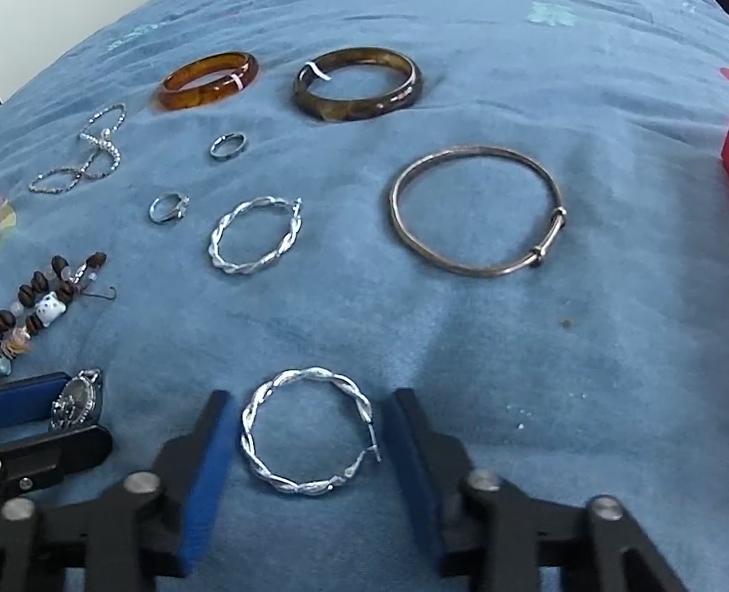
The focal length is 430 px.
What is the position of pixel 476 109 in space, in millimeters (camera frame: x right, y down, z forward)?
(58, -92, 196)

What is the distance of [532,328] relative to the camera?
12.1 cm

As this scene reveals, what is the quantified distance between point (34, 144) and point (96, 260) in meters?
0.217

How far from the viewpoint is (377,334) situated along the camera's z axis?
0.424 feet

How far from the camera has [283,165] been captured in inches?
7.44

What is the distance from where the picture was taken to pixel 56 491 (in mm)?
108

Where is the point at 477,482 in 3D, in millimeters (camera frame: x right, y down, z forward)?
(24, 37, 79)

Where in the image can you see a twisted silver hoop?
[308, 433]

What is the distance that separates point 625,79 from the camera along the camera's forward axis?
0.222 meters

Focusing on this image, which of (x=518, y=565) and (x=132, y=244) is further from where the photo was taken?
(x=132, y=244)

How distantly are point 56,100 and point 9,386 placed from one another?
1.235ft

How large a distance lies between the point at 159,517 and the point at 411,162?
159 millimetres

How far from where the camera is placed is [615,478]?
90mm

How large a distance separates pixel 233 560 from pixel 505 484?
71 millimetres

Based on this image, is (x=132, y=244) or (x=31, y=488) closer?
(x=31, y=488)

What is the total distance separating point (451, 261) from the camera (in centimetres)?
14.2

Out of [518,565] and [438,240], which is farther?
[438,240]

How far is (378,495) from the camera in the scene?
0.100 metres
